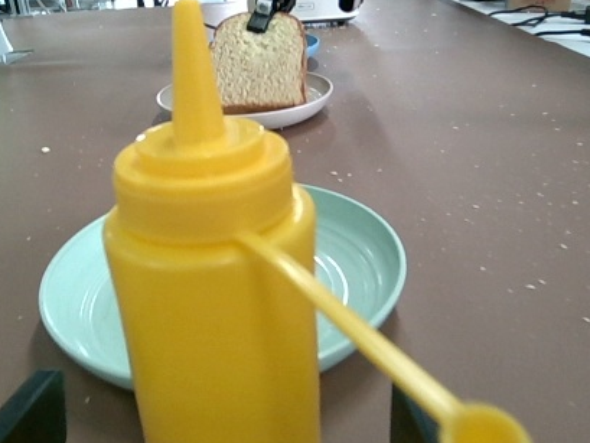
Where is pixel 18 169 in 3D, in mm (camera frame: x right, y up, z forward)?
(-259, 49, 508)

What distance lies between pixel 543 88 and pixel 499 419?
0.690 metres

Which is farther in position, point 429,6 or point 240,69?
point 429,6

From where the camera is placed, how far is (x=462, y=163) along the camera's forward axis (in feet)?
1.589

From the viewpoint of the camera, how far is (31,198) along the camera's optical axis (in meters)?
0.453

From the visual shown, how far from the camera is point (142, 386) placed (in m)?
0.127

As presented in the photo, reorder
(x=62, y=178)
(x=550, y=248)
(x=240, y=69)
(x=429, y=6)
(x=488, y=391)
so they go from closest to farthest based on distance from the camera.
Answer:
(x=488, y=391) < (x=550, y=248) < (x=62, y=178) < (x=240, y=69) < (x=429, y=6)

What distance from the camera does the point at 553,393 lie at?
0.840 feet

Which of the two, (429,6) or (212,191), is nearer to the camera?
(212,191)

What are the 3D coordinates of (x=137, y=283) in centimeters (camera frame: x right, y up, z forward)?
(-3.1, -1.2, 10.9)

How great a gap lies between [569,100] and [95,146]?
520 millimetres

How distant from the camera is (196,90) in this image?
10.5 centimetres

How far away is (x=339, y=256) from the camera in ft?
1.130

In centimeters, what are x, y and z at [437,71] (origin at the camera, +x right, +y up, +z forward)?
(19.6, 20.8, 76.6)

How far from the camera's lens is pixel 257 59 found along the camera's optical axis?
60.5 centimetres

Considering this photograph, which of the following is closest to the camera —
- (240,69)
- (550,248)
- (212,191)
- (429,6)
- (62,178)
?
(212,191)

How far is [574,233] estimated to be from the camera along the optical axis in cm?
37.6

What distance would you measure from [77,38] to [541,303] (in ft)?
3.604

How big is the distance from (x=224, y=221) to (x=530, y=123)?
537 mm

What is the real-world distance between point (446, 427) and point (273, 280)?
0.150 feet

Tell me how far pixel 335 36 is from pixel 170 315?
989 mm

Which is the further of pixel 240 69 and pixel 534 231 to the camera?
pixel 240 69

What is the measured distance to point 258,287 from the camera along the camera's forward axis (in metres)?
0.108
